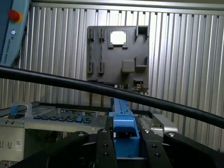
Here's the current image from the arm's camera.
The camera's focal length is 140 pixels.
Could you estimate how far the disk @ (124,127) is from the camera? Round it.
11 cm.

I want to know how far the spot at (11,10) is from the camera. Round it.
42 cm.

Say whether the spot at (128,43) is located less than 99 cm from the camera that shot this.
Yep.

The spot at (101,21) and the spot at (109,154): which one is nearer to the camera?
The spot at (109,154).

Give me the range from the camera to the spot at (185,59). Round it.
45 cm.

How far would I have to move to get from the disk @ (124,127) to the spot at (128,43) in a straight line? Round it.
38 cm.

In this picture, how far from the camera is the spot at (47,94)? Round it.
47 cm.

